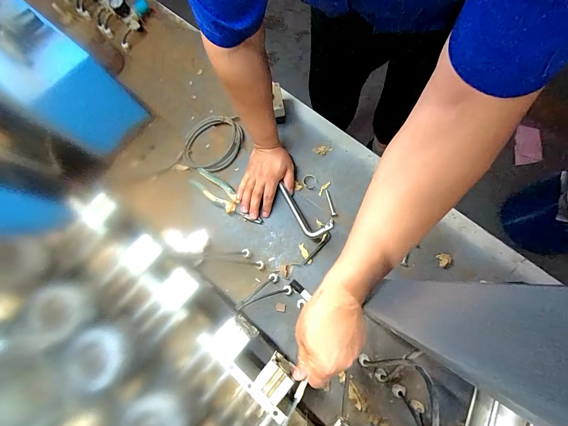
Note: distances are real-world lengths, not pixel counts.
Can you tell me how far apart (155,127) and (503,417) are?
82.8 centimetres

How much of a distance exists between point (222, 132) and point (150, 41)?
391 millimetres

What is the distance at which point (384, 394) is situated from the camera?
1.785ft

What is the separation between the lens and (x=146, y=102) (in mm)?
736

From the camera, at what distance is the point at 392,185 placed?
30.5cm

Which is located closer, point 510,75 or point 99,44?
point 510,75

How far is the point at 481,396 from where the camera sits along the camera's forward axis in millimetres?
326

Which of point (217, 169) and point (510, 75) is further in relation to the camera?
point (217, 169)

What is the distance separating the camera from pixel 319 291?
13.63 inches

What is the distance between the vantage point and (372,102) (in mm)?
1040

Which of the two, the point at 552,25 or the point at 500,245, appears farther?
the point at 500,245

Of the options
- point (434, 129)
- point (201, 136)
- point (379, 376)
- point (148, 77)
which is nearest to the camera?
point (434, 129)

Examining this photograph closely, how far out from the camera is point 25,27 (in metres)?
0.531

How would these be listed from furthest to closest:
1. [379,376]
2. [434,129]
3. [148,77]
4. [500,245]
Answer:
[148,77], [500,245], [379,376], [434,129]

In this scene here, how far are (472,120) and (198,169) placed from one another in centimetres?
55.8

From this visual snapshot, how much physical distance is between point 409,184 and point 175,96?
68.5 centimetres

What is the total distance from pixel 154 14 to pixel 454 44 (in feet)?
2.931

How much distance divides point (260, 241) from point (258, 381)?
0.949 ft

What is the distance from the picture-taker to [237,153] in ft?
2.241

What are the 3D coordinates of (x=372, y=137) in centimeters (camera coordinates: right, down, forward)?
(34.1, -29.0, 108.6)

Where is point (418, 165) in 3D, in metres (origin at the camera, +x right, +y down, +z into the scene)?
(0.136, -0.048, 0.286)

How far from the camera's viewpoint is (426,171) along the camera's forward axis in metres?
0.280

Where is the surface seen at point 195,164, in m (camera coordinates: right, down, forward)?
(-0.213, -0.117, 0.678)
